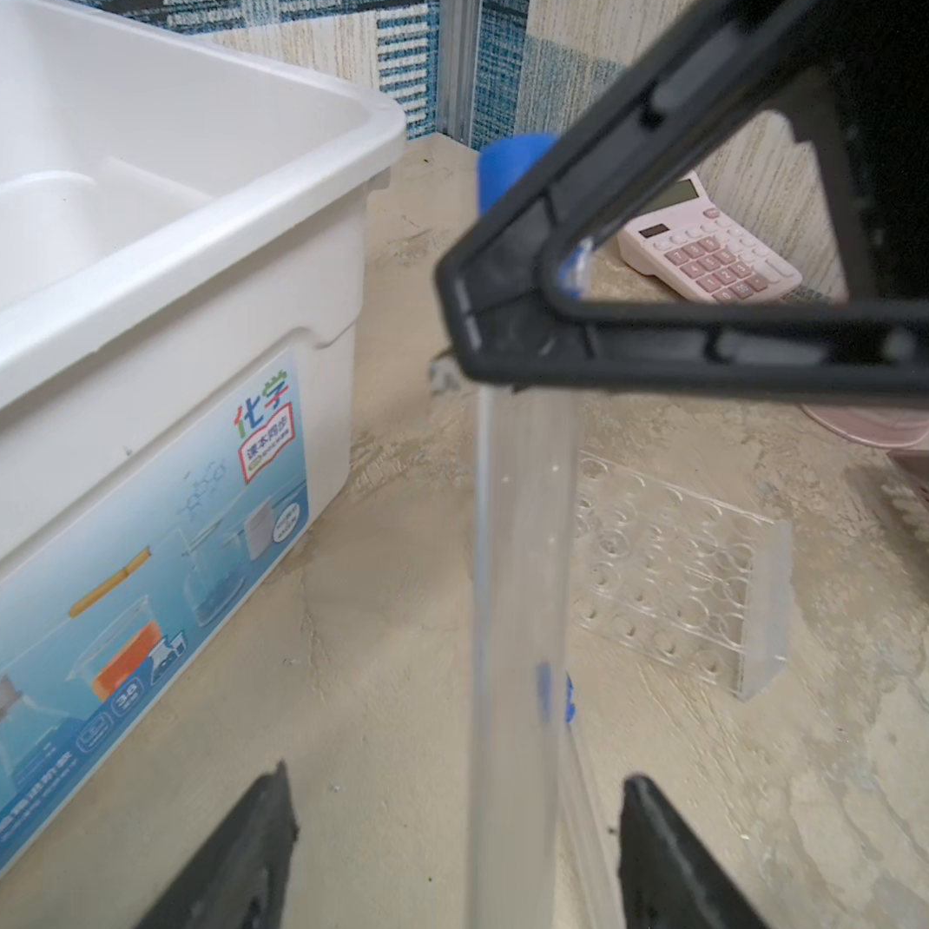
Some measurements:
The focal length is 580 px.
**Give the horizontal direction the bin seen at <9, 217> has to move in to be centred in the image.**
right

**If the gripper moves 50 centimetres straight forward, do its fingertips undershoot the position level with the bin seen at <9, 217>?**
nope

